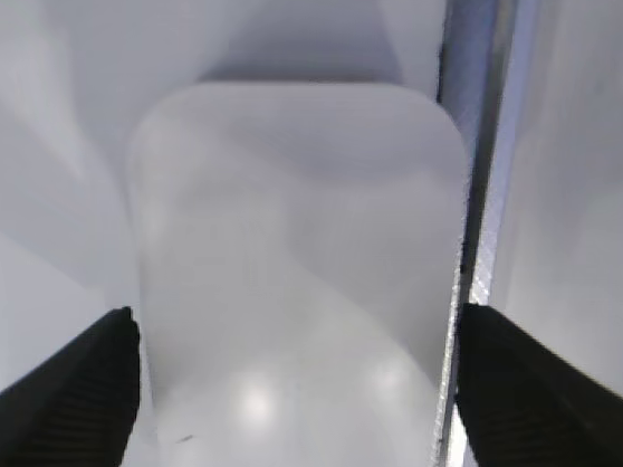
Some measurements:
<question>From this vantage point, how far off is the spot at (329, 54) (mm)? Answer in JSON.</question>
<answer>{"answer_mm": 130}</answer>
<question>From this vantage point, how far off is the spot at (587, 439) (mm)? Answer in JSON.</question>
<answer>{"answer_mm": 72}</answer>
<question>From this vantage point, how far off is the spot at (117, 268) (mm)? Answer in JSON.</question>
<answer>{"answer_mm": 154}</answer>
<question>From this vantage point, how far off is the spot at (61, 129) (mm)? Answer in JSON.</question>
<answer>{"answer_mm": 135}</answer>
